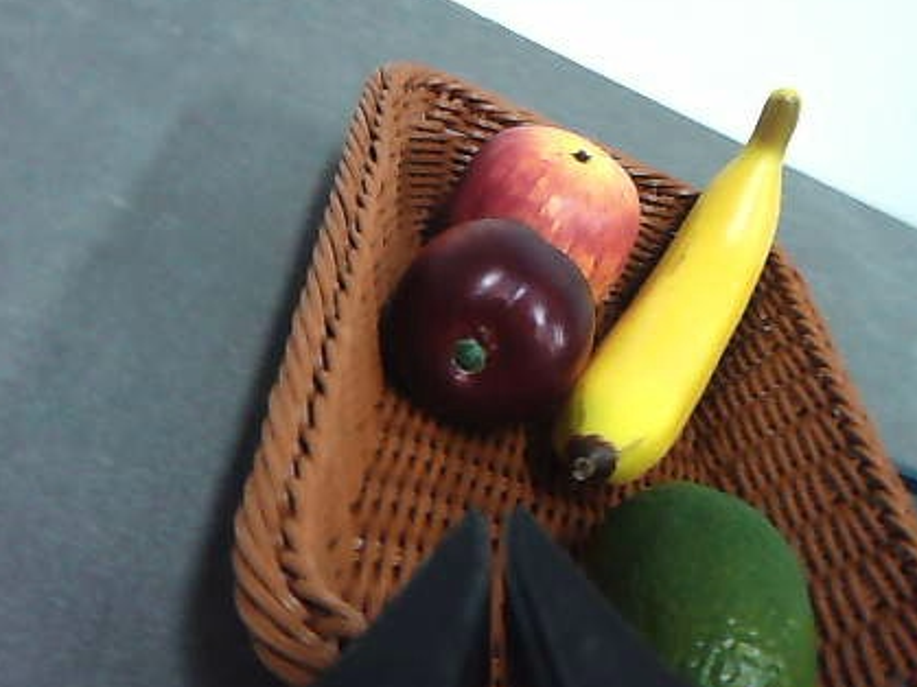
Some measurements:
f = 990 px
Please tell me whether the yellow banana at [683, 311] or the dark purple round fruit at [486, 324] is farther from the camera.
the yellow banana
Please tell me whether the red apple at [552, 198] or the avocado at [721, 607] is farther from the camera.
the red apple
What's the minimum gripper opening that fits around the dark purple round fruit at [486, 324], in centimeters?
6.2 centimeters
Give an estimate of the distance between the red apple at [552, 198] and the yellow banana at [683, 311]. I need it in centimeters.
6.3 centimeters
